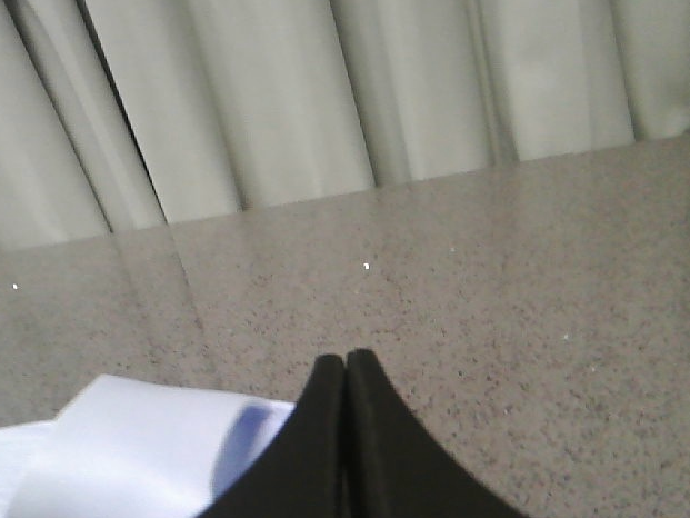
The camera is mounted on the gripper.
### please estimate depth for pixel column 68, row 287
Roughly 0.555 m from the viewpoint.

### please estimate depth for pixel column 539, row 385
Roughly 0.290 m from the viewpoint.

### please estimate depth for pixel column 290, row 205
Roughly 0.653 m from the viewpoint.

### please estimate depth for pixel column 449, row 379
Roughly 0.309 m from the viewpoint.

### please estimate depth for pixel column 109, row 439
Roughly 0.236 m from the viewpoint.

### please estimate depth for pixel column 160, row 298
Roughly 0.485 m from the viewpoint.

